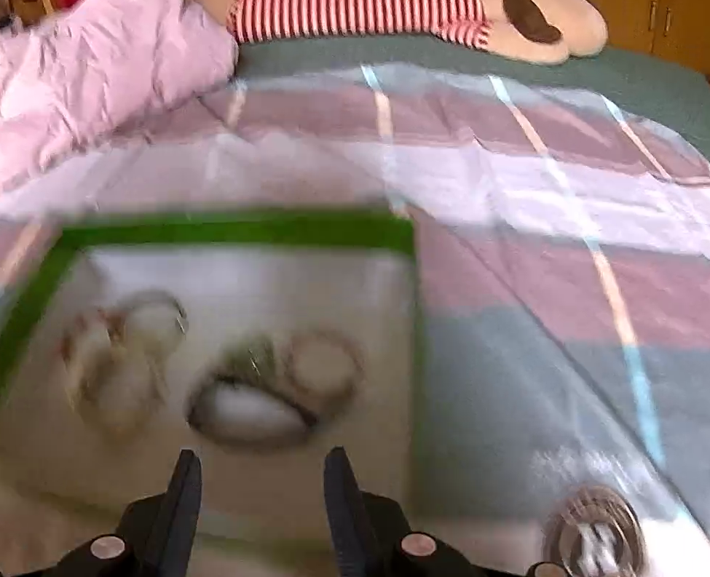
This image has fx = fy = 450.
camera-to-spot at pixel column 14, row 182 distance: 488 mm
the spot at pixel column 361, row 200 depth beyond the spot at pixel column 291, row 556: 208 mm
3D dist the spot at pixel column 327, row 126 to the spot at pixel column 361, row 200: 168 mm
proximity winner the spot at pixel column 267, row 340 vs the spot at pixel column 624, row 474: The spot at pixel column 624, row 474
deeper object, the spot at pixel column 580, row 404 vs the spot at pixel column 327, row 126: The spot at pixel column 327, row 126
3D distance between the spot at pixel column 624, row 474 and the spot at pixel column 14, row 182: 747 mm
